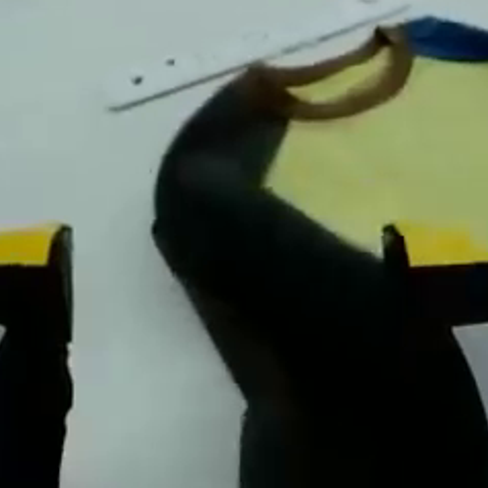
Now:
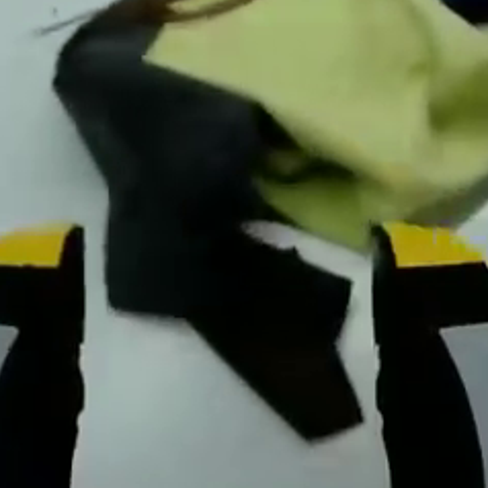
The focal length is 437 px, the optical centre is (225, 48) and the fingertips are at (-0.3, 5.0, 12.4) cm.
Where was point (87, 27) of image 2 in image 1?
[192, 125]
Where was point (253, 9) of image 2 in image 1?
[400, 105]
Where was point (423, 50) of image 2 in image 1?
out of view
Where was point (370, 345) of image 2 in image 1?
out of view
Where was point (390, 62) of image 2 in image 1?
out of view
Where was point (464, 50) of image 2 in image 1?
out of view
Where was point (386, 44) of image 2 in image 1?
out of view
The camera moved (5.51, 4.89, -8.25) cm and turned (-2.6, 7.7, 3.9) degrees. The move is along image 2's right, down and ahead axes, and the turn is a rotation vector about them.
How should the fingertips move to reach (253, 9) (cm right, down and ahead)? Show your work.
In image 1: (400, 105)
Lens distortion: too large to triangulate
Depth by eye: about 35.2 cm
Right of the camera = (x - centre x) * depth / focal length = (253 - 225) * 35.2 / 437 = 2.3 cm
Down from the camera = (y - centre y) * depth / focal length = (9 - 48) * 35.2 / 437 = -3.1 cm
Offset = (right, down, depth) - fingertips = (2.3, -3.1, 35.2) - (-0.3, 5.0, 12.4) = (2.6, -8.1, 22.8) cm
If I closed now, would that point be between the fingertips? no
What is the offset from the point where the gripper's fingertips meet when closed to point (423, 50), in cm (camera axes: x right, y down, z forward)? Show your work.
In image 1: out of view, so can't triangulate
Depth by eye: about 23.9 cm
Right of the camera: about 11.7 cm
Down from the camera: about 0.1 cm
Offset = (right, down, depth) - fingertips = (11.7, 0.1, 23.9) - (-0.3, 5.0, 12.4) = (12.0, -4.9, 11.5) cm
If I closed now, would that point be between the fingertips? no
